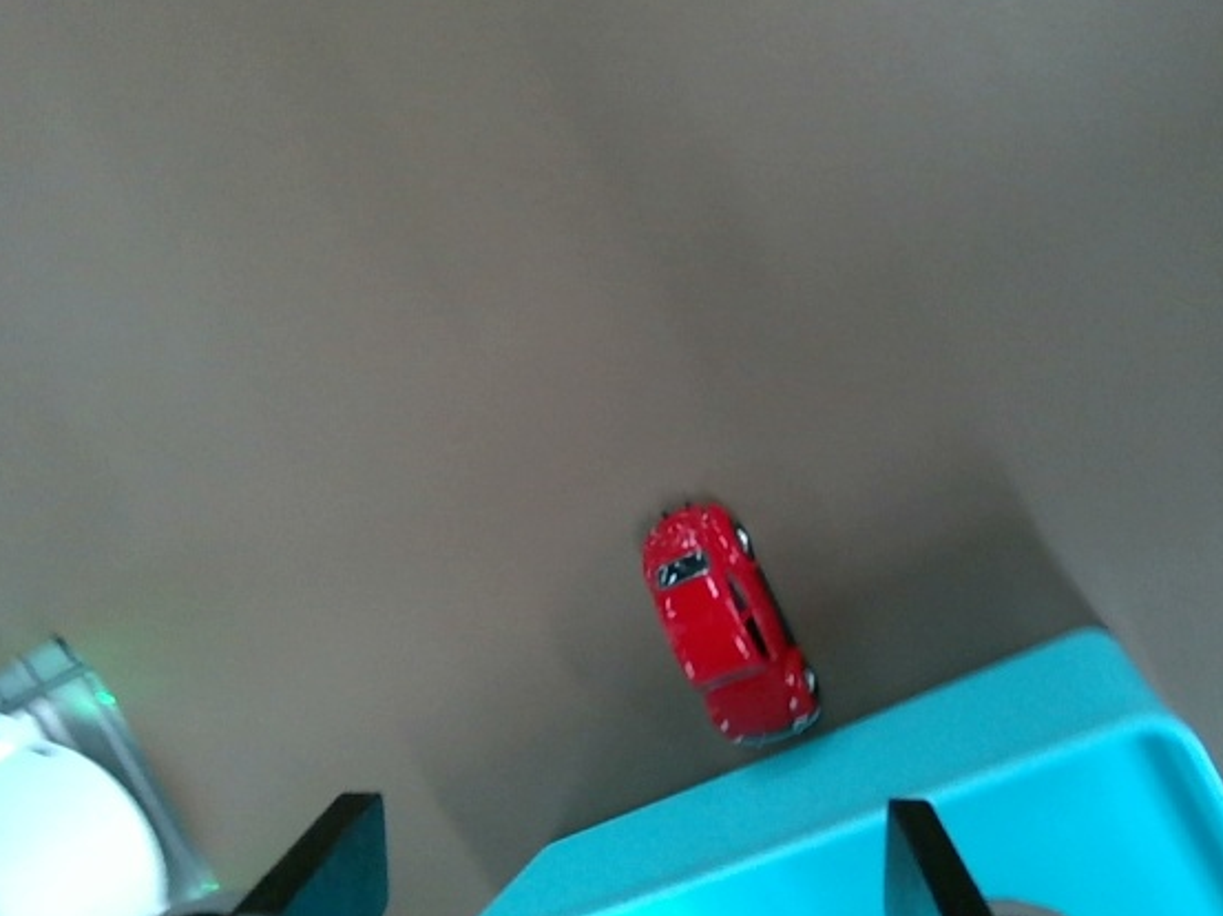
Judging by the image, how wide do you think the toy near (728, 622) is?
1.7 inches
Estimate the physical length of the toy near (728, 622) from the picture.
3.8 inches
